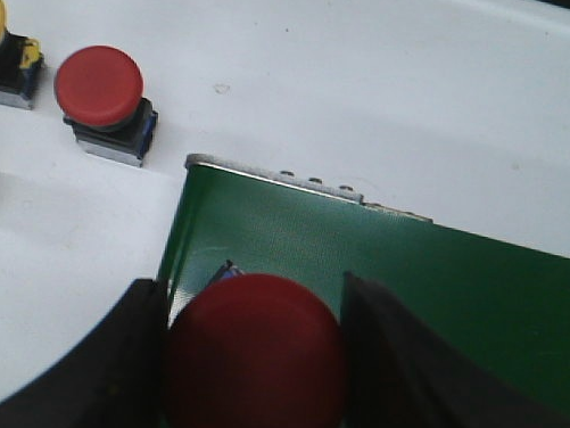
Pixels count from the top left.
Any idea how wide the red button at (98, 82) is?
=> ~38 mm
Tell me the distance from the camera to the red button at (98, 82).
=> ~247 mm
